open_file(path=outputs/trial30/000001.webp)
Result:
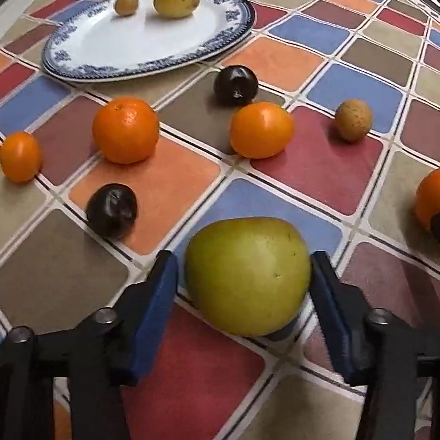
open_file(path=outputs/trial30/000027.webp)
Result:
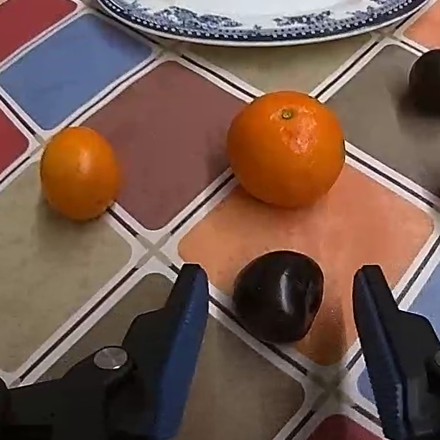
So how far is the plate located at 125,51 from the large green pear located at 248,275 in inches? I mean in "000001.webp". roughly 9.3 inches
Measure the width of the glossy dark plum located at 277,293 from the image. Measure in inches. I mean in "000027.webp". 1.0 inches, roughly.
